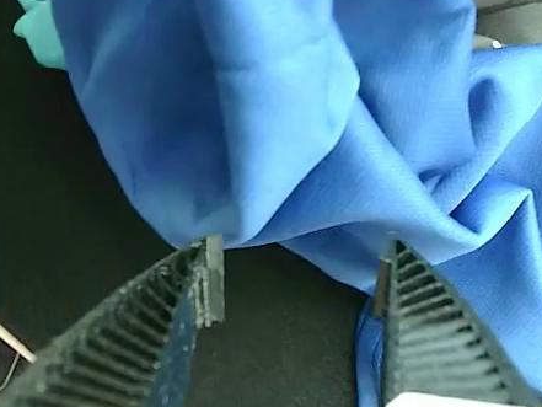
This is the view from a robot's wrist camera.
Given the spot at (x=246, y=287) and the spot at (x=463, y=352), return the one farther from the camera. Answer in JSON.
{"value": "spot at (x=246, y=287)"}
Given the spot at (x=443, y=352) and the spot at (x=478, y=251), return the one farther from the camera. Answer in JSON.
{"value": "spot at (x=478, y=251)"}
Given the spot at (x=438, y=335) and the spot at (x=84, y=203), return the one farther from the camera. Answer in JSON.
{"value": "spot at (x=84, y=203)"}
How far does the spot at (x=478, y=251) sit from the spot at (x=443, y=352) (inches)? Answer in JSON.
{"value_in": 5.7}
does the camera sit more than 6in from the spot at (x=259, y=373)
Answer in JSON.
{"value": true}
